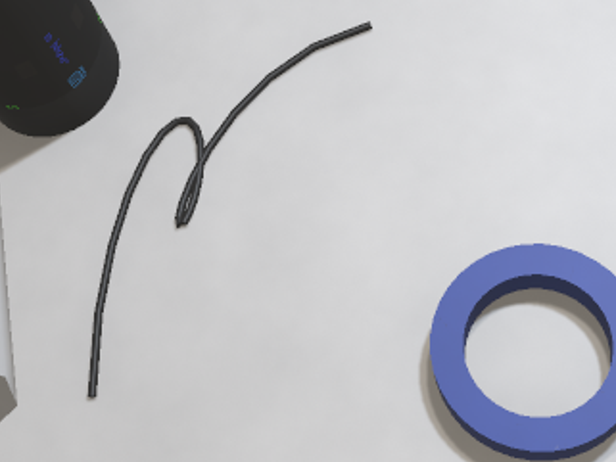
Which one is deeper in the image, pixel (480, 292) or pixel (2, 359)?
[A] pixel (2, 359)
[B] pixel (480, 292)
[B]
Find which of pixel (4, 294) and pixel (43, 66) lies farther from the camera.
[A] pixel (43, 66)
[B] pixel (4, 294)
[A]
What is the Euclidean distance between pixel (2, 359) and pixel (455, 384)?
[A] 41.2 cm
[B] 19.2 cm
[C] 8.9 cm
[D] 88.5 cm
[A]
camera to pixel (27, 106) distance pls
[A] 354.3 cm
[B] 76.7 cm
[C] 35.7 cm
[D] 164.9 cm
[B]
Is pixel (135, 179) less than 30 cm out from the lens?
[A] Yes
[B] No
[B]
